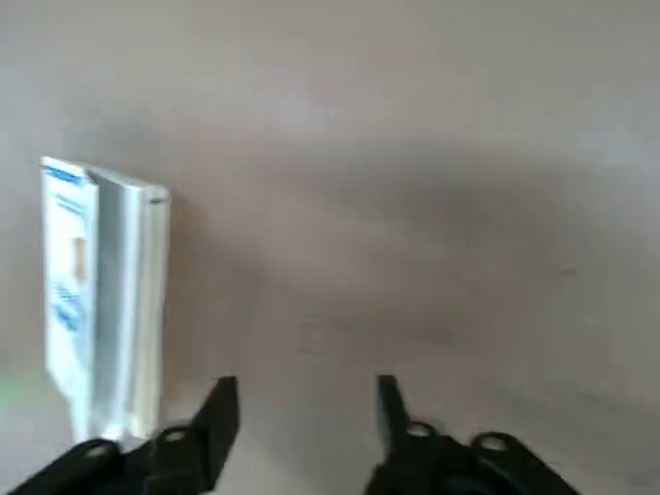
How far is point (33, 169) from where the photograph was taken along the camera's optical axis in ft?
1.411

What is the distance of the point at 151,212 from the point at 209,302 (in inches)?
3.51

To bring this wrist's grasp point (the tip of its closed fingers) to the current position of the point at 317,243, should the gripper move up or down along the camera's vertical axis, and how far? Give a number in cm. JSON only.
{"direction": "up", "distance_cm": 5.8}

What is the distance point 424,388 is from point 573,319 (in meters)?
0.089

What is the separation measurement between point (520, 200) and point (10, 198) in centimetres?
54.2

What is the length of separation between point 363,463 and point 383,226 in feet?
0.514

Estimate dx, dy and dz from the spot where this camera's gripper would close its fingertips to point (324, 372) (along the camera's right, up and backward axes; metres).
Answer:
(0.004, -0.028, -0.112)

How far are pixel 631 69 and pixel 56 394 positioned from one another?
0.600 m

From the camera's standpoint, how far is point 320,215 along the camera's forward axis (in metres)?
0.254

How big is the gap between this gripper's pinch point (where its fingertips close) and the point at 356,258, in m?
0.104

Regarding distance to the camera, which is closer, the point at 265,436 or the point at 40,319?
the point at 265,436

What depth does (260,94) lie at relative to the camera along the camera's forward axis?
0.265m

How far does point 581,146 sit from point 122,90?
344 mm

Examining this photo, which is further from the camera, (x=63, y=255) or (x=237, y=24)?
(x=63, y=255)

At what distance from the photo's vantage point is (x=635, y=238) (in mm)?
173

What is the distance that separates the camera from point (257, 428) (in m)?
0.307

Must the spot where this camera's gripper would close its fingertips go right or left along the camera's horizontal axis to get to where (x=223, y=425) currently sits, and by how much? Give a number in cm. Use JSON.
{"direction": "left", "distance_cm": 2.5}

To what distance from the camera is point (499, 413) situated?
0.696 ft

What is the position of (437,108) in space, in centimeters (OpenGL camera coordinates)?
(5.6, 7.4, -20.9)

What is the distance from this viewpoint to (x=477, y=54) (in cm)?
19.6

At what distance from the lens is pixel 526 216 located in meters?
0.194

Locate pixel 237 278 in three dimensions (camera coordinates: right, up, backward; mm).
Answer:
(-70, -22, -297)

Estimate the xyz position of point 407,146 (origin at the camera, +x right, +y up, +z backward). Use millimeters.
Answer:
(42, 56, -219)

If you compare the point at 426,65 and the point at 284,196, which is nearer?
the point at 426,65

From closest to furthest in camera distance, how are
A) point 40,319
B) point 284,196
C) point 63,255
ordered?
1. point 284,196
2. point 63,255
3. point 40,319

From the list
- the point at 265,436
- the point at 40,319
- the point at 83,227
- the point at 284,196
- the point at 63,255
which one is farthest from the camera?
the point at 40,319

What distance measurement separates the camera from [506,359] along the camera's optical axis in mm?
207
